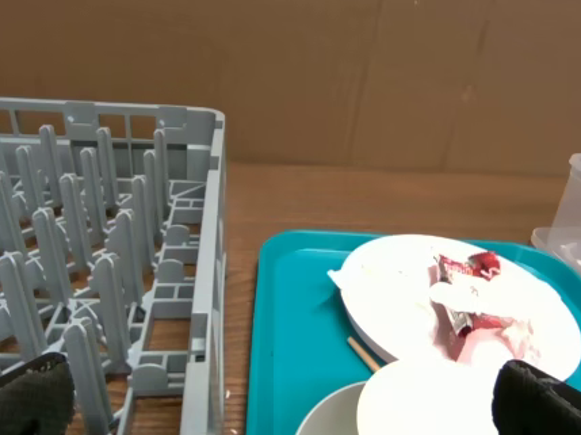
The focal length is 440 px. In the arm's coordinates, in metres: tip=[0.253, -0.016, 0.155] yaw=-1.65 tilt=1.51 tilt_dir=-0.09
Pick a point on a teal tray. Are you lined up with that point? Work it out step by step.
Teal tray: pixel (306, 363)
Going straight down, the gripper lands: below the picture
Gap right in the picture ≈ 0.033 m
Gap up in the picture ≈ 0.153 m
Picture right, in the arm's axes = (cos(yaw), sin(yaw)) = (cos(-1.65), sin(-1.65)) = (-0.079, -0.997)
Picture up, in the arm's axes = (-sin(yaw), cos(yaw)) = (0.997, -0.079)
Move = gap right · picture right + gap up · picture up = 0.033 · (-0.079, -0.997) + 0.153 · (0.997, -0.079) = (0.150, -0.045) m
Goal = tip + move = (0.253, -0.016) + (0.150, -0.045) = (0.403, -0.061) m
Length of the move = √(0.150² + (-0.045)²) = 0.157 m
Lined up (within 0.02 m)? 0.157 ≥ 0.02, so no
